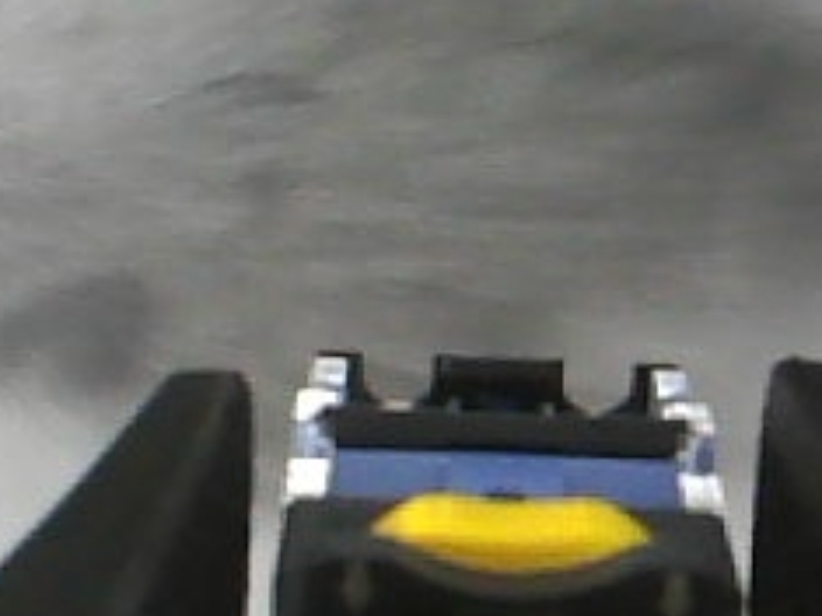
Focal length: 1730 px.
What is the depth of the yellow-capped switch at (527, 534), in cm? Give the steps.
Physical span ≈ 1.5 cm
Edge pixels: (375, 530), (648, 538)
Span in pixels = √((648 - 375)² + (538 - 530)²) = 273 px
Depth = focal length · physical span / span in pixels = 1730 · 1.5 / 273 = 9.5 cm
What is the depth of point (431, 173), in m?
0.20
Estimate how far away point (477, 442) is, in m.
0.11
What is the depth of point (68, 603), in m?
0.09
